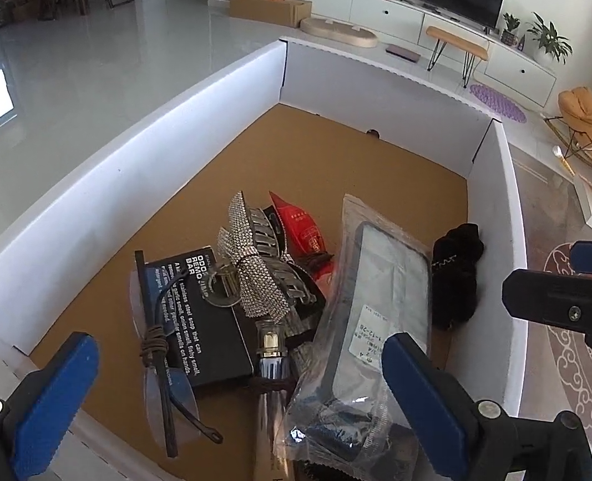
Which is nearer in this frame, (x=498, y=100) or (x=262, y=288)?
(x=262, y=288)

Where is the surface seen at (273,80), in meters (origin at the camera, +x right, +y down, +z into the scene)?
(-0.023, -0.208, 0.410)

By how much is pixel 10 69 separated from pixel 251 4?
2106 mm

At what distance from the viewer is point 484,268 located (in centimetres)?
25.1

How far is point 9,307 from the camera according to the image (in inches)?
6.62

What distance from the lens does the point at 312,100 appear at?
437 millimetres

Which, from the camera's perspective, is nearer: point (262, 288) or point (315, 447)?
point (315, 447)

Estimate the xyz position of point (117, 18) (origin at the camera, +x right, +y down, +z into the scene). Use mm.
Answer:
(-1666, -2243, 2517)

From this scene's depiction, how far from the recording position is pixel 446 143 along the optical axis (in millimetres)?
395

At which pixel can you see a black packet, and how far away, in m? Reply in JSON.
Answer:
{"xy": [210, 325], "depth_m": 0.209}

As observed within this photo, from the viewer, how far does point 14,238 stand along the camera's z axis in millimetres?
160

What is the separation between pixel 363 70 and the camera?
379mm

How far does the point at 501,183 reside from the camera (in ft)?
0.892

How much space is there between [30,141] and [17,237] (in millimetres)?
1648

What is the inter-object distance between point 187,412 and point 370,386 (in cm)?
10.2

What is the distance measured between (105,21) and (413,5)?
9.235ft

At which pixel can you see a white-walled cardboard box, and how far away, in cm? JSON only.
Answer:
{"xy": [113, 192], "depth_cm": 23.4}

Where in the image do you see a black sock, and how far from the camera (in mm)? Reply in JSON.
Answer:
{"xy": [457, 276], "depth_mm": 253}

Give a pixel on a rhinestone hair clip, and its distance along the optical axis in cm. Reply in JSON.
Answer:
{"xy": [257, 264], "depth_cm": 20.3}

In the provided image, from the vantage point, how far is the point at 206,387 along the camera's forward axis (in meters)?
0.189

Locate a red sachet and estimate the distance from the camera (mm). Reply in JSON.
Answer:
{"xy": [302, 231], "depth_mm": 281}

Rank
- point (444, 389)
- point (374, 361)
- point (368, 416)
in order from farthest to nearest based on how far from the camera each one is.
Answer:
point (374, 361) → point (368, 416) → point (444, 389)

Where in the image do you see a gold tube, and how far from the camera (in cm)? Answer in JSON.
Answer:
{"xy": [274, 475], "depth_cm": 17.7}
